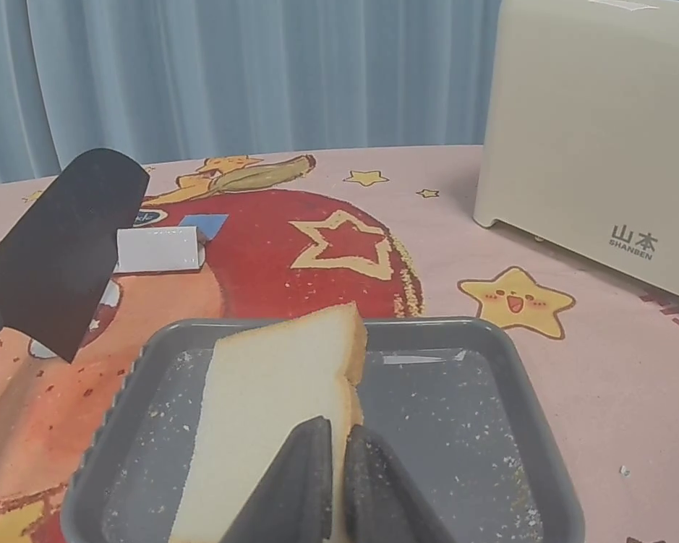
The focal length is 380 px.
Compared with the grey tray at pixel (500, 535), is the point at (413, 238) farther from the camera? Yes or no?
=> Yes.
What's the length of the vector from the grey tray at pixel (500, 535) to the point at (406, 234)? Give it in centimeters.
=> 19.1 centimeters.
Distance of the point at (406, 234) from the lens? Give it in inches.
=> 10.1 inches.
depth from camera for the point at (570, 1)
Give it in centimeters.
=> 15.3 centimeters.
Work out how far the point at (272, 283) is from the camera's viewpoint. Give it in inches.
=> 8.4 inches.
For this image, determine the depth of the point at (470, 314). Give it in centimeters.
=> 18.4 centimeters.
